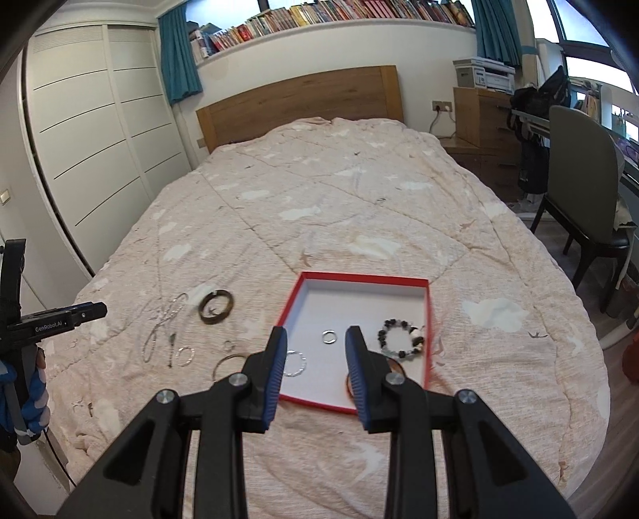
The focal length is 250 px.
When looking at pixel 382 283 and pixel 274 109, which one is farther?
pixel 274 109

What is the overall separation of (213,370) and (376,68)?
6.159ft

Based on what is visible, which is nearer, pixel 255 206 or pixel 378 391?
pixel 378 391

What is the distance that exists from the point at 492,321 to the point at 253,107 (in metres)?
1.914

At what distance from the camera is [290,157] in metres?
1.104

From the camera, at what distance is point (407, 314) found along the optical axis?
13.54 inches

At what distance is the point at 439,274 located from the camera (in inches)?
15.11

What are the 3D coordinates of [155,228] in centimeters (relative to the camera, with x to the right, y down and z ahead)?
(-65.4, -16.6, 83.8)

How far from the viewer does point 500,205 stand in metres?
0.476

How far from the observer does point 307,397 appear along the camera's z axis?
281mm

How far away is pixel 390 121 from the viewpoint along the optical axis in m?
1.215

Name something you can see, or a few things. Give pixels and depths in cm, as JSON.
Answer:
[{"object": "wooden headboard", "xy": [300, 104], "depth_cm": 147.0}]

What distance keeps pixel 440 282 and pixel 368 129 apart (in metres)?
1.110

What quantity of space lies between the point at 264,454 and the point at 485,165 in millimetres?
1847

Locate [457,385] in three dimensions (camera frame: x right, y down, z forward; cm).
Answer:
(17.0, 14.1, 23.7)

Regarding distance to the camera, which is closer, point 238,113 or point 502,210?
point 502,210

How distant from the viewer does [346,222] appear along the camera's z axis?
0.574m

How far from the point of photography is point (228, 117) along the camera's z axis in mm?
1557
